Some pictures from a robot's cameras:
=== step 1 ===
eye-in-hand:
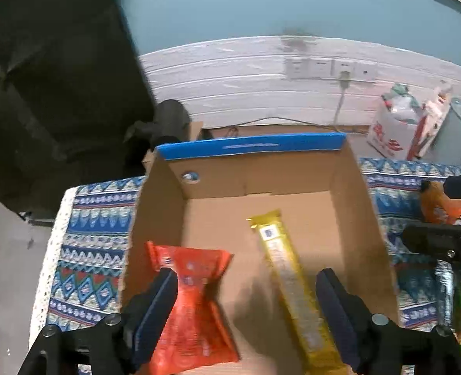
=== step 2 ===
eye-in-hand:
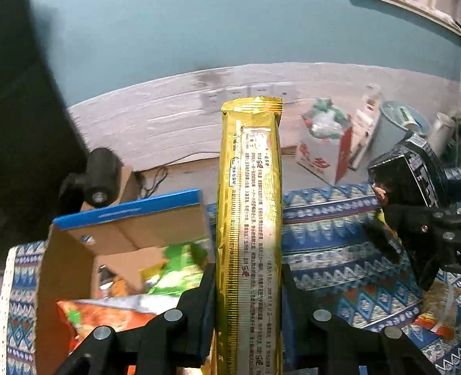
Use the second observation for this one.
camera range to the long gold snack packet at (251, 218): 0.108 metres
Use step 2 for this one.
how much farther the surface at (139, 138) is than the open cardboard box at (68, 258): 0.599 metres
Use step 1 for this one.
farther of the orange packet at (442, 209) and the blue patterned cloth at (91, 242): the blue patterned cloth
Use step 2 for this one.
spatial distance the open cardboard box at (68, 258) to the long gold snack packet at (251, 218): 0.315 metres
